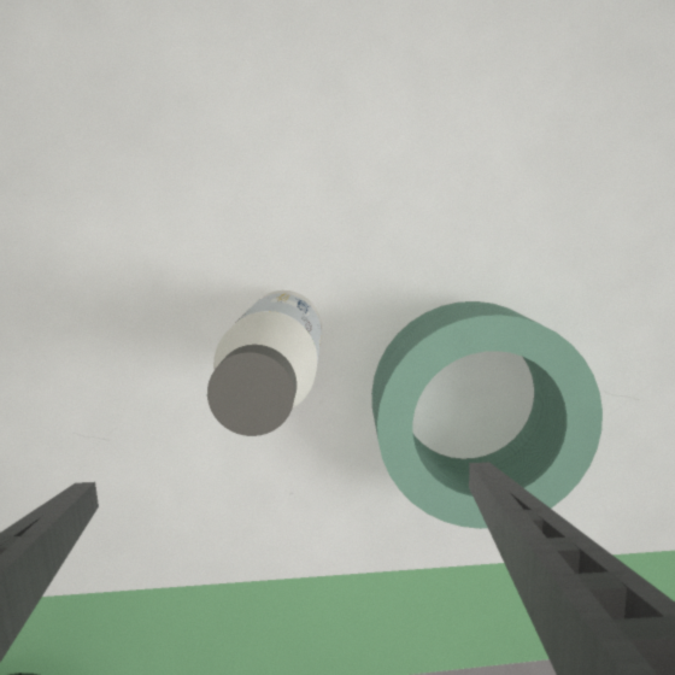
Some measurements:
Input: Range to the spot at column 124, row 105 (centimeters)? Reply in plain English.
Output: About 29.3 cm from the camera.
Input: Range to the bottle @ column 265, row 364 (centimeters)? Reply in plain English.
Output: About 19.2 cm from the camera.
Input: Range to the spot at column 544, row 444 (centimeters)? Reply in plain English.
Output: About 29.8 cm from the camera.
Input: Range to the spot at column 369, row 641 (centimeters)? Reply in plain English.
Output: About 35.8 cm from the camera.
